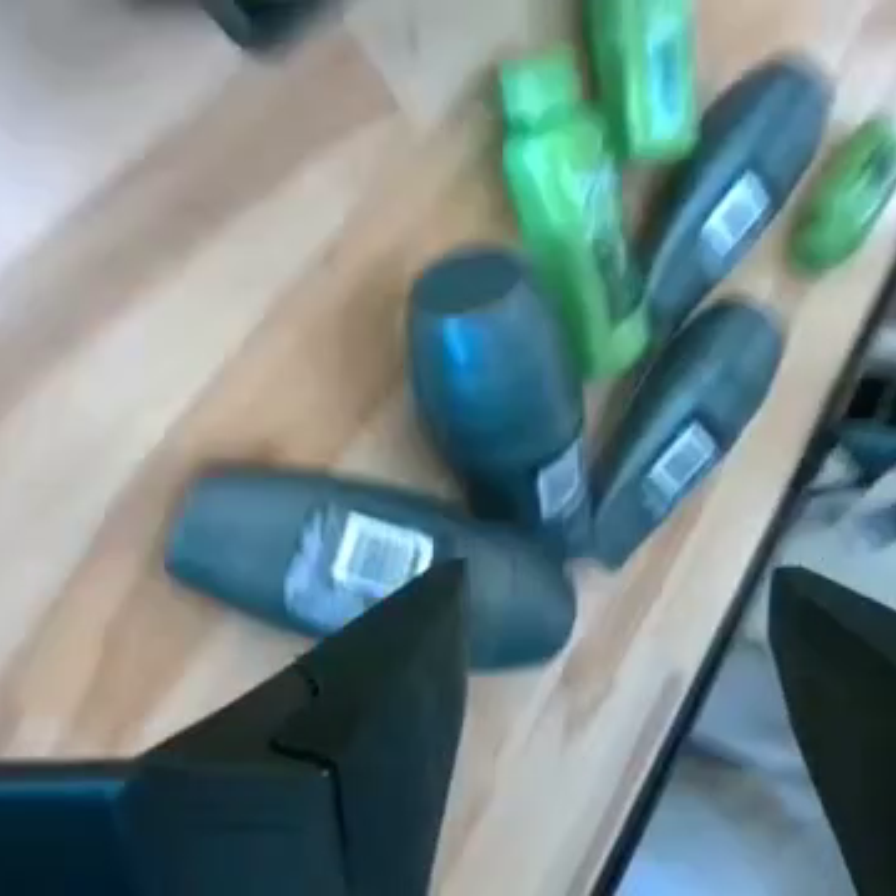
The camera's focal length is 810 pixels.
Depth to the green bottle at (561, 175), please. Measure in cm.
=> 23.3
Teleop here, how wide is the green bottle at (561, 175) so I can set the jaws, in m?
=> 0.032
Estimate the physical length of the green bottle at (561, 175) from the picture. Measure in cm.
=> 9.8
